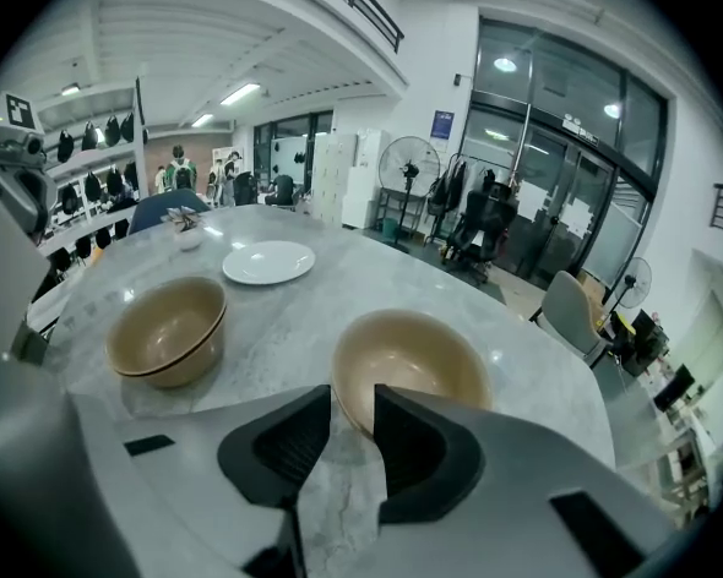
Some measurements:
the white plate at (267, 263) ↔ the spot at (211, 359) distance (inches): 8
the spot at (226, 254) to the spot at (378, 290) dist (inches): 12
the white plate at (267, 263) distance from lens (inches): 11
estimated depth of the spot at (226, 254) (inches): 12
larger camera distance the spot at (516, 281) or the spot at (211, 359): spot at (516, 281)
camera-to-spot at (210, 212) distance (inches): 22
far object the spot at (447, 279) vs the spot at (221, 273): spot at (447, 279)
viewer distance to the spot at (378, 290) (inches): 11
